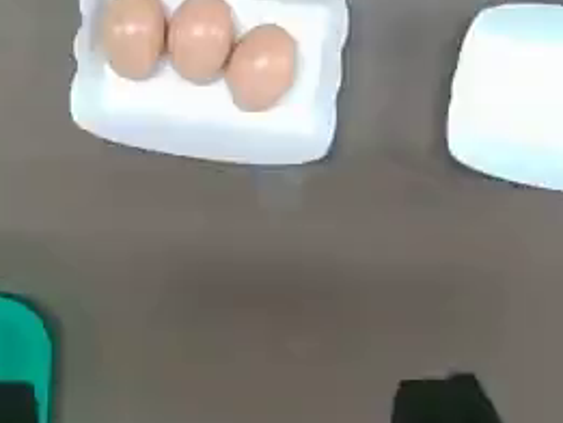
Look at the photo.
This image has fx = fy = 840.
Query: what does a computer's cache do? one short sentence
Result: It keeps frequently used data close at hand so it can be accessed faster.
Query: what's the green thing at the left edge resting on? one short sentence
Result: It's resting on the brownish-grey surface.
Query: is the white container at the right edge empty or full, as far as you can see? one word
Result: Empty
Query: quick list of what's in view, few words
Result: brown eggs, white containers, green object, black gripper parts
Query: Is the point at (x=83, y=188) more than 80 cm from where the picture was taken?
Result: no
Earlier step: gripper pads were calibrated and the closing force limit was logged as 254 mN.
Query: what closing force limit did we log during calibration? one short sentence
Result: The closing force limit was logged as 254 mN.
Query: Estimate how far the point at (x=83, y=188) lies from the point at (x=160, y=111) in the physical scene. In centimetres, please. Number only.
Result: 8.2
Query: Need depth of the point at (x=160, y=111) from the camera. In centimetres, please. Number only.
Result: 54.9
